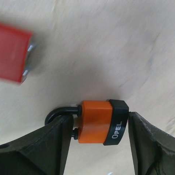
1. In this picture, how far from the camera is the orange padlock @ (x=95, y=122)?
0.140 m
2. What's the front-to-back distance from the surface at (x=4, y=46) to the surface at (x=172, y=103), relative to the camera?
0.084 m
3. From where this photo was taken, how far away is the surface at (x=87, y=82)?
0.143 m
4. Say how far the surface at (x=174, y=138) is from the surface at (x=172, y=103).
0.118 m
